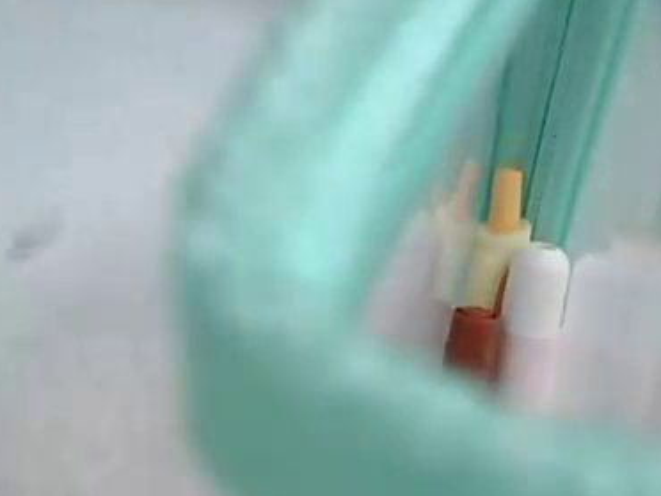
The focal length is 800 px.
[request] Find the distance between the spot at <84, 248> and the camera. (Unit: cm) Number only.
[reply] 33.8
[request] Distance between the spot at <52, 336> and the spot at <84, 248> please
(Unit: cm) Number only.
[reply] 4.5
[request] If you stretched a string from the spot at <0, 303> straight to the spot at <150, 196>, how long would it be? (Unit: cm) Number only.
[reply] 7.6
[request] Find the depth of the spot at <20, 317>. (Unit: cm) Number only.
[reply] 31.3
